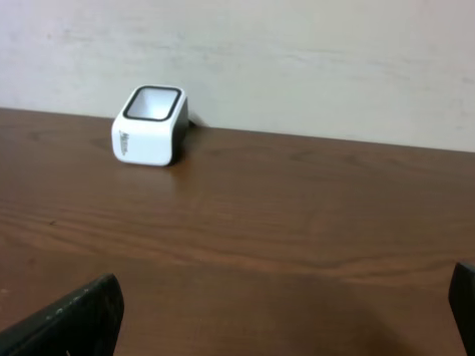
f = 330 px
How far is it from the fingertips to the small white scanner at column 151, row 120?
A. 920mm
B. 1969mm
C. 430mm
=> C.
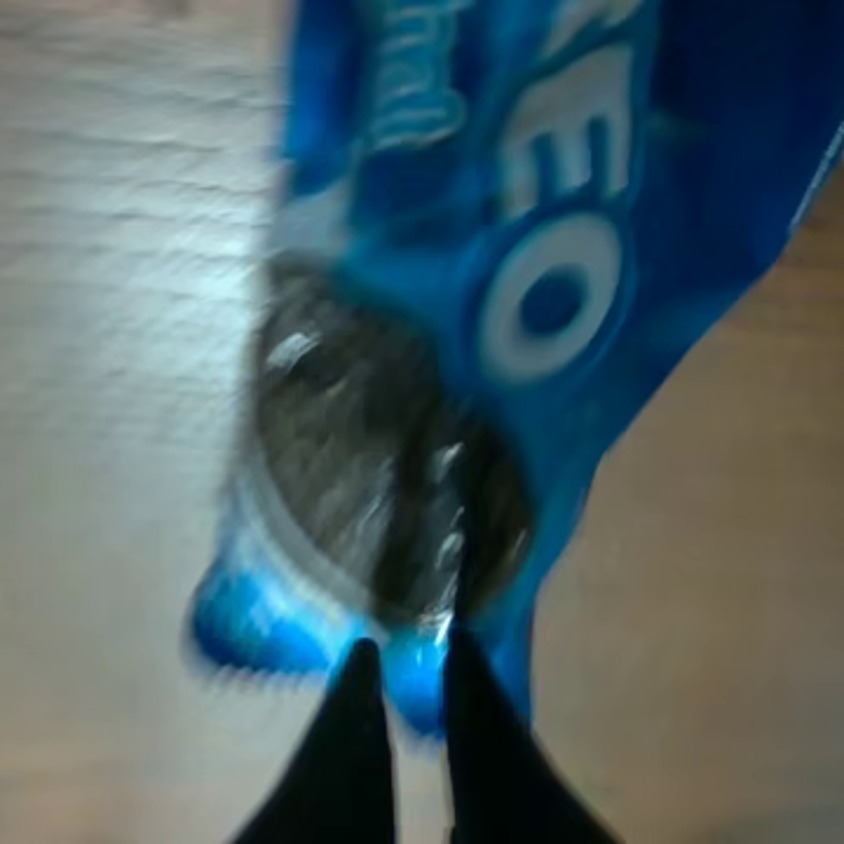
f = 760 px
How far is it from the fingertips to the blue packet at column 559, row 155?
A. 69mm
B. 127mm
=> A.
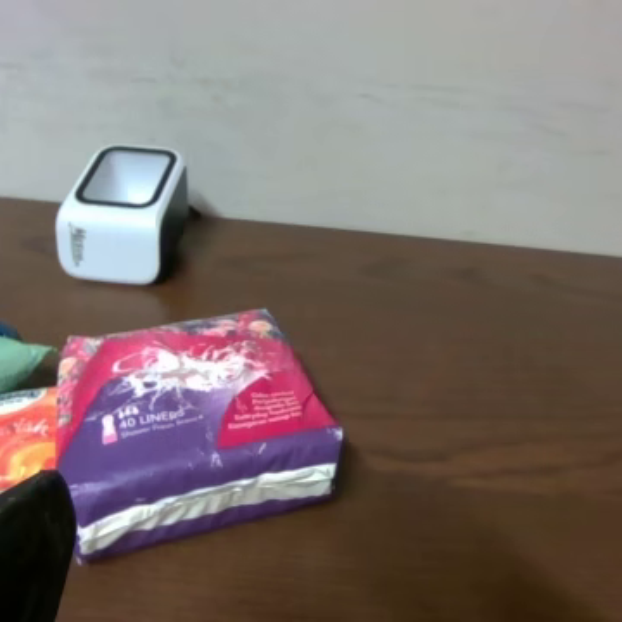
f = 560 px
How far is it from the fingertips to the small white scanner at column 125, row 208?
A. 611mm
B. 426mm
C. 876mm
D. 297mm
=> B.
